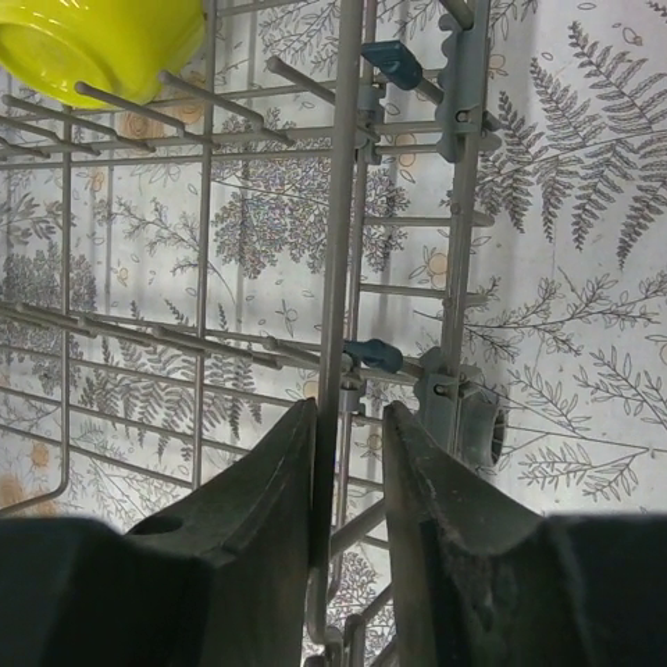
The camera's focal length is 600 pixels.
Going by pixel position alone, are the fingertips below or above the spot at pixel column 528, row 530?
above
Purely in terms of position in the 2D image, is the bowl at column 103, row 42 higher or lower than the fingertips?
higher
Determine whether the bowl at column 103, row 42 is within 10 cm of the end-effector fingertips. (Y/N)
N
